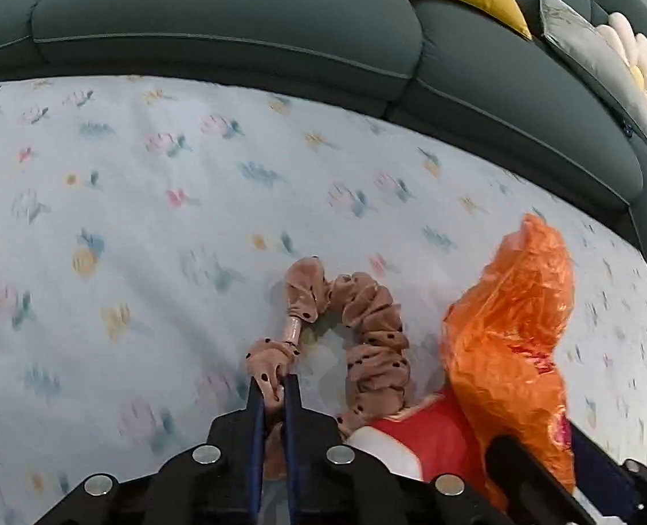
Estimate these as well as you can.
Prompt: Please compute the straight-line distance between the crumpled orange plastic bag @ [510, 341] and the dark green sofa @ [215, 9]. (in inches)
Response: 22.5 inches

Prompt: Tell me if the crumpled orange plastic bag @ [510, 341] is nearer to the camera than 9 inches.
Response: Yes

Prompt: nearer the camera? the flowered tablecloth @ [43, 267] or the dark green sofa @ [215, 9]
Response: The flowered tablecloth

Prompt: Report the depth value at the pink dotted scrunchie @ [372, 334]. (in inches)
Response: 5.1 inches

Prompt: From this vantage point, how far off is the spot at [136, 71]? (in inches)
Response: 19.5 inches

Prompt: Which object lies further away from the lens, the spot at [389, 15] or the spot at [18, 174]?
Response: The spot at [389, 15]

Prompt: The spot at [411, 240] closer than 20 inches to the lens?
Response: Yes

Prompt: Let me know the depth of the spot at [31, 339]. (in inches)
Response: 4.0 inches

